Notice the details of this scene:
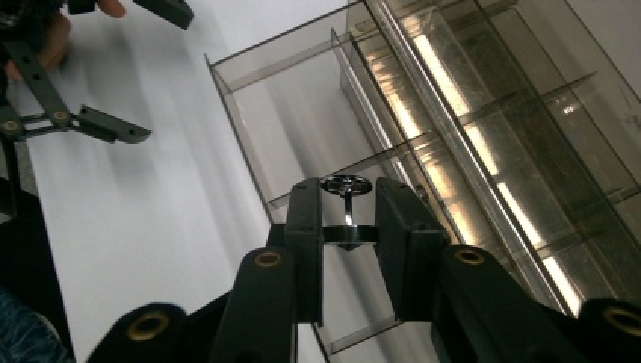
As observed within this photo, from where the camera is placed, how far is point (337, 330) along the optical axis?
0.713 feet

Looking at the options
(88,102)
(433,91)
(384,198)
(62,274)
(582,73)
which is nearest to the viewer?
(384,198)

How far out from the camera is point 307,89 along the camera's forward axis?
261 millimetres

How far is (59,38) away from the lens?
231 mm

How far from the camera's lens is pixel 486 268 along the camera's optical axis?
6.6 cm

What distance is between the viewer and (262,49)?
0.534ft

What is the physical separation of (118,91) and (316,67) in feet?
0.53

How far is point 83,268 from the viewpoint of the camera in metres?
0.23

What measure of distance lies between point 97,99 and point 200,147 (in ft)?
0.31

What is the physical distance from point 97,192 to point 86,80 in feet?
0.31

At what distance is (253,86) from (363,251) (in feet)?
0.51

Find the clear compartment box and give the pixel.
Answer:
[484, 136]

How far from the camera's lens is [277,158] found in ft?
0.81

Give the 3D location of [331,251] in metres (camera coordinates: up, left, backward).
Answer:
(-0.049, -0.008, -0.229)

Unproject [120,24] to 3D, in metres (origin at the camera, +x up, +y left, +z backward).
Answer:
(0.133, 0.170, -0.277)

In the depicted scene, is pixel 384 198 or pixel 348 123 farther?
pixel 348 123

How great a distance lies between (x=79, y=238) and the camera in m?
0.23

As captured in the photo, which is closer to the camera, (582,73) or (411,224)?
(411,224)
